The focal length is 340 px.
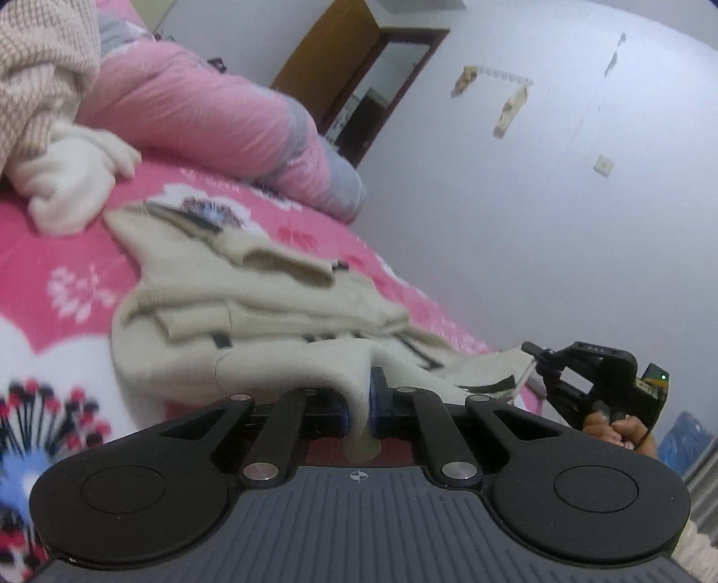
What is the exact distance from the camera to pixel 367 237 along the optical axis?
2.073 meters

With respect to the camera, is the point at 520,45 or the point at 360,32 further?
the point at 360,32

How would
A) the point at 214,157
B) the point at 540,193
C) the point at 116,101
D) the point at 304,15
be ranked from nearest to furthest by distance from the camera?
the point at 116,101, the point at 214,157, the point at 540,193, the point at 304,15

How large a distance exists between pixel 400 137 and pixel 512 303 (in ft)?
4.261

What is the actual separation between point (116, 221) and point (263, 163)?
22.86 inches

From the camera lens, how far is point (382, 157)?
6.910ft

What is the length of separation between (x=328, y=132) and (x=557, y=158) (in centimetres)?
205.1

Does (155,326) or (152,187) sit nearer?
(155,326)

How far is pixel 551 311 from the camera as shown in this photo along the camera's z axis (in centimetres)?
130.4

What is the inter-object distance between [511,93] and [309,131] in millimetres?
1313

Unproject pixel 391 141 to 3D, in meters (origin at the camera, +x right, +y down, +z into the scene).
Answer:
(0.205, -1.027, 2.074)

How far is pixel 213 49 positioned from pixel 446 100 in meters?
1.688

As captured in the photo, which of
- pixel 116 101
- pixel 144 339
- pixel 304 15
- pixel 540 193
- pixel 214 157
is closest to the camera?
pixel 144 339

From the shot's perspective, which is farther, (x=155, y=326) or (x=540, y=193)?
(x=540, y=193)

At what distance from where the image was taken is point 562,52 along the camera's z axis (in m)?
1.291

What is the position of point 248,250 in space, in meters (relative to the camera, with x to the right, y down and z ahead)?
(-0.140, -0.056, 0.404)

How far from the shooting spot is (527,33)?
1.439 meters

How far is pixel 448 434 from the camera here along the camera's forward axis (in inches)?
2.94

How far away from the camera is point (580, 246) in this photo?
4.077 ft

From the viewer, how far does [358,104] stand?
272.6cm

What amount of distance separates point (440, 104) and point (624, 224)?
4.353 ft

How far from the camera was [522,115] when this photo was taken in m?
1.466

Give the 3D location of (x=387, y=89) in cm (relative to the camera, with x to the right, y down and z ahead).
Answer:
(23.2, -177.9, 252.4)
